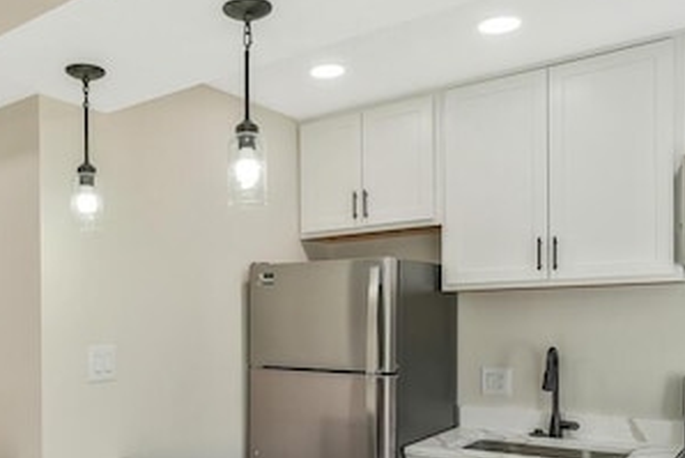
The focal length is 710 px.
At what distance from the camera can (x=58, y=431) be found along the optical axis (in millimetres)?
2189

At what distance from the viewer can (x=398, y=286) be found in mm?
2831

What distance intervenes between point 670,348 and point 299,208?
5.46ft

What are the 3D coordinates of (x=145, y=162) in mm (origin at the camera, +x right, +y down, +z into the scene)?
(-757, -251, 2661)

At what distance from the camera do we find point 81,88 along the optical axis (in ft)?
7.42

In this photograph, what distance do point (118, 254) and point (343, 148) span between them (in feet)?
4.15

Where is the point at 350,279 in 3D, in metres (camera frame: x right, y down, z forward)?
(0.02, 0.21, 2.84)

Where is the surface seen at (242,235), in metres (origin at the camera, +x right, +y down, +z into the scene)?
(-0.45, 0.04, 3.10)

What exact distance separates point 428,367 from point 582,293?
71 cm

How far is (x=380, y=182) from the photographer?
10.7 feet

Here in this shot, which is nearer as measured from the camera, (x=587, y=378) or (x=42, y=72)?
(x=42, y=72)

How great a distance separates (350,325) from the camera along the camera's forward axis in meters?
2.81

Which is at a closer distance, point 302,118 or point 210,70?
point 210,70

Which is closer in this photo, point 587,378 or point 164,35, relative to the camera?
point 164,35

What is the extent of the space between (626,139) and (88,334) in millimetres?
2045

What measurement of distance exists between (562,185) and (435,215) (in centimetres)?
50

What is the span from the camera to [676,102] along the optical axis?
8.98 feet

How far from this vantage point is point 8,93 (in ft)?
7.42

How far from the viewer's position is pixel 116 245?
2.49m

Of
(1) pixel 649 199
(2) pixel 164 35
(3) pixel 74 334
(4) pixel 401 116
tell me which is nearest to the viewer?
(2) pixel 164 35

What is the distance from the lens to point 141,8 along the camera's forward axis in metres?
1.75

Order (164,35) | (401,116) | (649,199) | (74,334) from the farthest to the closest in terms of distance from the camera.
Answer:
(401,116), (649,199), (74,334), (164,35)

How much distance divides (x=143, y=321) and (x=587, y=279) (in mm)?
1669
